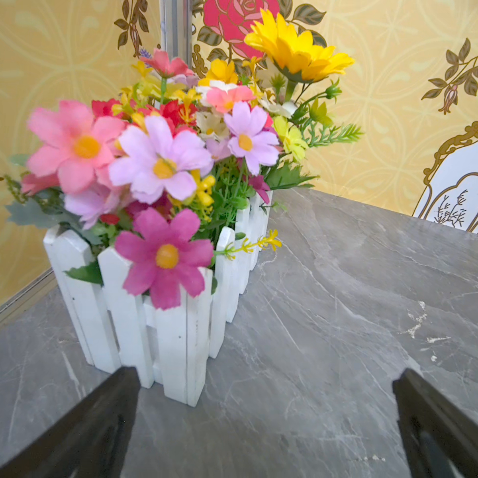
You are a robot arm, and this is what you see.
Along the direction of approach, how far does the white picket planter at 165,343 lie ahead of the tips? 5.2cm in the pointing direction.
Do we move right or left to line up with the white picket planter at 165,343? Easy: left.
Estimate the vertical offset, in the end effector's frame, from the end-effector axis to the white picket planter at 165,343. Go 4.0cm down.
